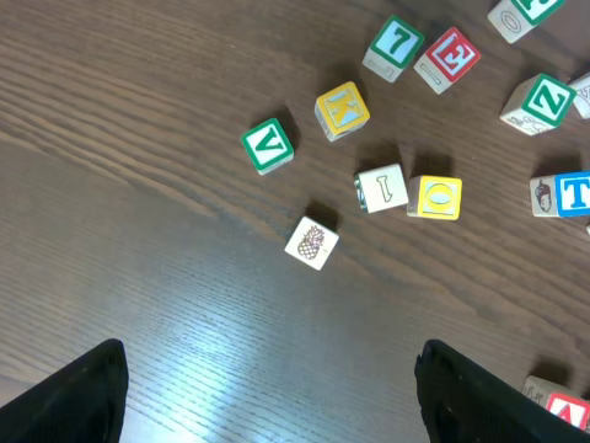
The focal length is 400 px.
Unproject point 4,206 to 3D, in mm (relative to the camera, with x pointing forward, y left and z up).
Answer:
(320, 246, 13)

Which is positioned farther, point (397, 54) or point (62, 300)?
point (62, 300)

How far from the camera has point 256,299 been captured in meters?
0.324

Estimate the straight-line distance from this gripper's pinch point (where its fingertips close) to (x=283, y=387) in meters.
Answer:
0.253

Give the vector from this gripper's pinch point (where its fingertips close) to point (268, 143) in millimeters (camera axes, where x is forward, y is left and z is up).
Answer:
(196, 12, 91)

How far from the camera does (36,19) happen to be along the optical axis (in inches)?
12.49

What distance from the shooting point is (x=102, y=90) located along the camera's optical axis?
319mm

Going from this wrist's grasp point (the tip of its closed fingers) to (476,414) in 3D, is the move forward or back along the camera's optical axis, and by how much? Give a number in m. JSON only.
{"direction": "back", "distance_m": 0.026}

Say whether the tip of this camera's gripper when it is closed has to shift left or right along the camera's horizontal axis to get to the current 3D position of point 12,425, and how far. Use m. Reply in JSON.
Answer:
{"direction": "left", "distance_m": 0.035}

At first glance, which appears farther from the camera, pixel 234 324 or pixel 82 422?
pixel 234 324

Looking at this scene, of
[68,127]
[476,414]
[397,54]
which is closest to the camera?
[476,414]

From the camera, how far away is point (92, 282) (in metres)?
0.322

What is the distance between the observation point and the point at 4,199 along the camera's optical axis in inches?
12.58

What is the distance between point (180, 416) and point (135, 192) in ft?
0.623

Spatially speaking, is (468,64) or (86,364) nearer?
(86,364)

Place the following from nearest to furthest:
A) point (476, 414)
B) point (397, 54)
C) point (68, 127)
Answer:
point (476, 414), point (397, 54), point (68, 127)

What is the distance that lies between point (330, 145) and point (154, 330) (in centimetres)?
20.9

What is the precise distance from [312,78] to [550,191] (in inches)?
7.70

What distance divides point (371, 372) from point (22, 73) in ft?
1.249

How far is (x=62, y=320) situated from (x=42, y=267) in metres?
0.048

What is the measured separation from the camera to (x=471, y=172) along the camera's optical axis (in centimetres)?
32.4

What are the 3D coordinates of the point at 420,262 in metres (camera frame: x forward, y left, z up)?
(0.325, -0.100, -0.033)

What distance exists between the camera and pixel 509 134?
1.063 ft

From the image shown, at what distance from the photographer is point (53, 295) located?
12.67 inches

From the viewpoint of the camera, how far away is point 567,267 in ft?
1.072

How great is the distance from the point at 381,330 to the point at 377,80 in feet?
0.654

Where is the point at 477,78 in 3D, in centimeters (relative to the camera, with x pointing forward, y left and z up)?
(32.3, -14.3, 11.3)
